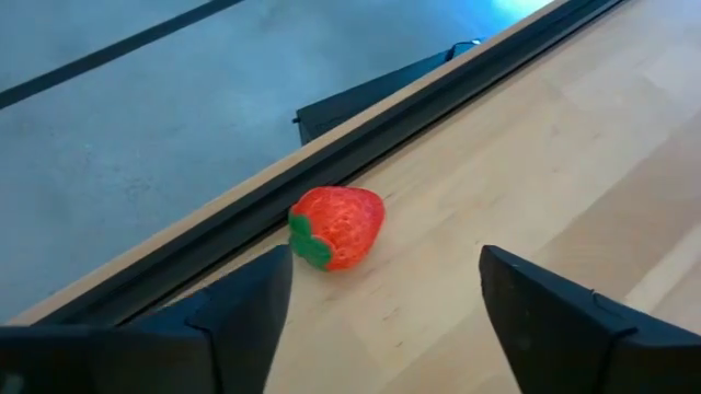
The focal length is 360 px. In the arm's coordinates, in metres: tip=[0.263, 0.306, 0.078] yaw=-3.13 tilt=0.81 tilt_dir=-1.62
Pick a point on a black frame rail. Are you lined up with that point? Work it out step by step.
Black frame rail: at (362, 142)
Going straight down, the gripper lands at: (364, 308)
Gap right in the image ≈ -0.001 m
Gap up in the image ≈ 0.094 m
Image right, in the arm's axes = (cos(yaw), sin(yaw)) = (cos(-3.13), sin(-3.13)) = (-1.000, -0.012)
Image up, in the arm's axes = (-sin(yaw), cos(yaw)) = (0.012, -1.000)
Move = gap right × image right + gap up × image up = -0.001 × (-1.000, -0.012) + 0.094 × (0.012, -1.000) = (0.002, -0.094) m
Target = tip + move = (0.263, 0.306) + (0.002, -0.094) = (0.265, 0.212) m
Distance to move = √(0.002² + (-0.094)²) = 0.094 m
Lined up (within 0.02 m)? 0.094 ≥ 0.02, so no
